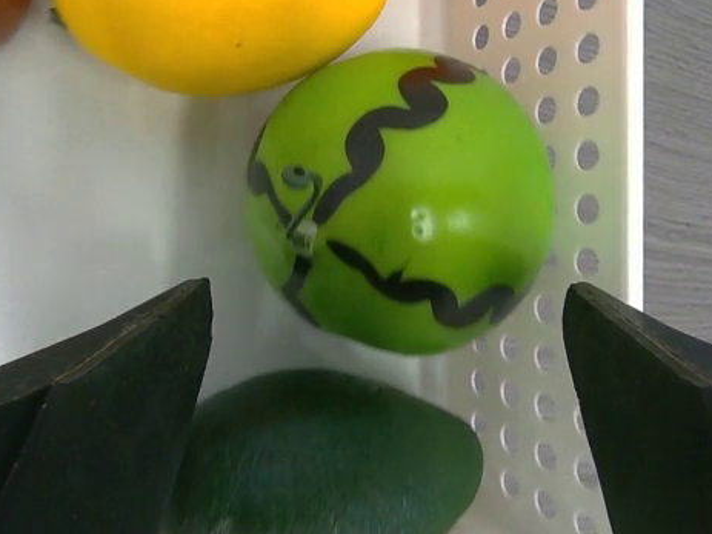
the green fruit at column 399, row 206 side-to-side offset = right: 0.3 centimeters
